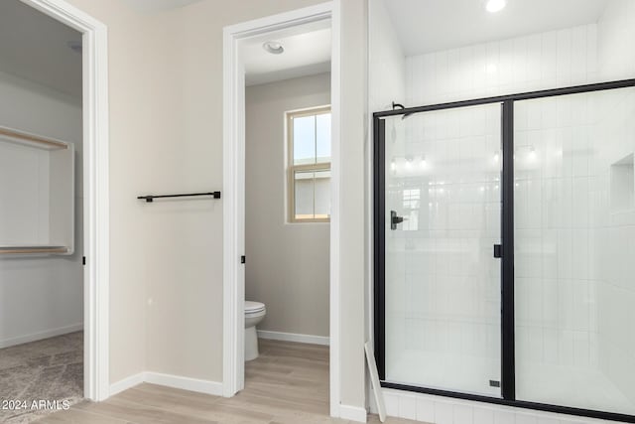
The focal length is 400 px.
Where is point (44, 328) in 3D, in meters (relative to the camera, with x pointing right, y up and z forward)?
(-2.75, -1.17, 4.04)

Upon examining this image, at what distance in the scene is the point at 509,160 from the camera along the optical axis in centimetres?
212

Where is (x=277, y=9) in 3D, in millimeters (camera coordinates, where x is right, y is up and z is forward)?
(-249, 1253, 2482)

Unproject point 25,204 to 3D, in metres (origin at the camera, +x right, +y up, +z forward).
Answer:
(-2.86, 0.08, 3.93)

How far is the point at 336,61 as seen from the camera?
91.1 inches

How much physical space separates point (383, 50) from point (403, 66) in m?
0.77

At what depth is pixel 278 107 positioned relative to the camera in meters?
4.02

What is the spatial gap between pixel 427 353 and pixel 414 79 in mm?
2281

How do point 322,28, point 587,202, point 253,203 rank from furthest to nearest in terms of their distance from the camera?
point 253,203 → point 322,28 → point 587,202

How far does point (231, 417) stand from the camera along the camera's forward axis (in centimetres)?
222

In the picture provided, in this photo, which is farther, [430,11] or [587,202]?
[430,11]

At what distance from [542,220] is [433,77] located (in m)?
1.79

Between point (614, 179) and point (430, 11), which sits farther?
point (430, 11)

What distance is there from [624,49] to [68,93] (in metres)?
4.94

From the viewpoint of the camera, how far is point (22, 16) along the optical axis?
9.19 ft

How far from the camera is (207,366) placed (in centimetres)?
259

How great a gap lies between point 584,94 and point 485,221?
2.60ft

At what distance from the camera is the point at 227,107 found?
102 inches

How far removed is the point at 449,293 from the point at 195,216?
1685 mm

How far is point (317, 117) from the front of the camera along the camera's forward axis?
13.0ft

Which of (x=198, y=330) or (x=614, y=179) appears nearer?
(x=614, y=179)

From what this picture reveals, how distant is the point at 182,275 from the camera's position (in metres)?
2.68

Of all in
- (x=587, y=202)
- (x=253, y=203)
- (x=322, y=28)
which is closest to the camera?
(x=587, y=202)
